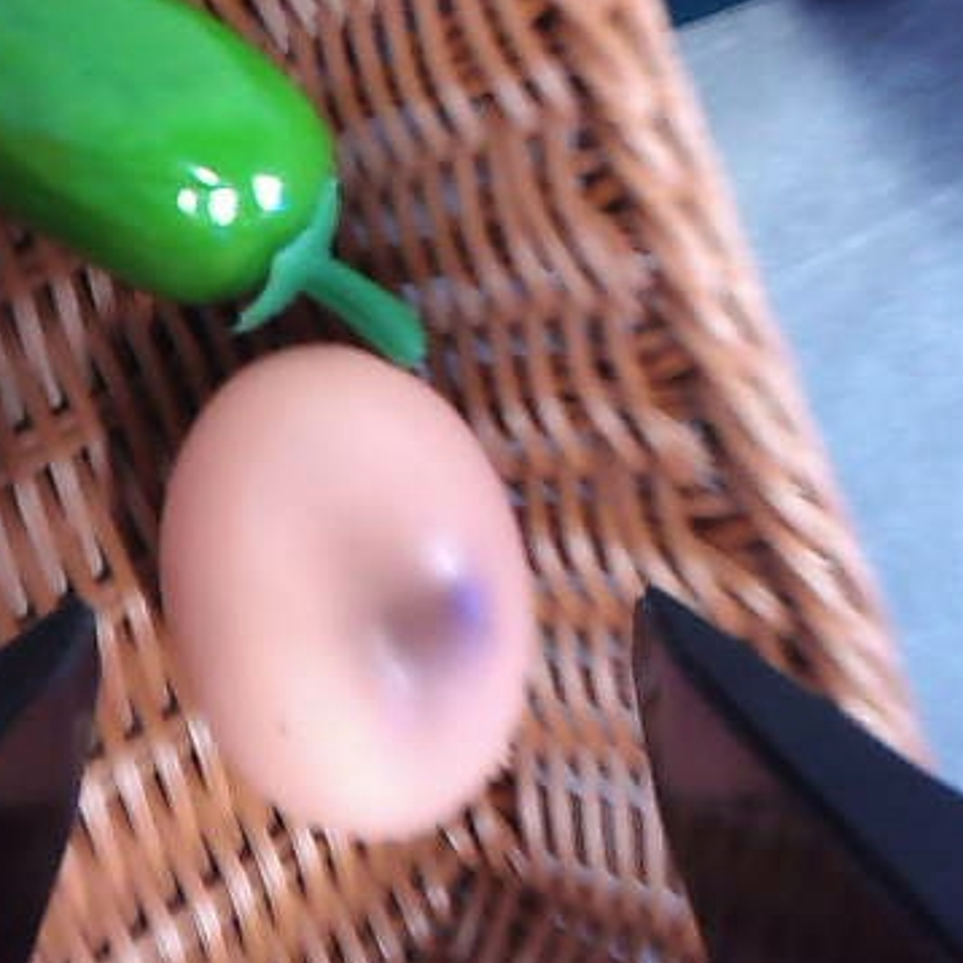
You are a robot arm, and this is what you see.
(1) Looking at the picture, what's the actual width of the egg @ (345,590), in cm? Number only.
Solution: 4.3
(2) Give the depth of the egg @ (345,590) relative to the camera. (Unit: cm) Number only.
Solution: 13.3
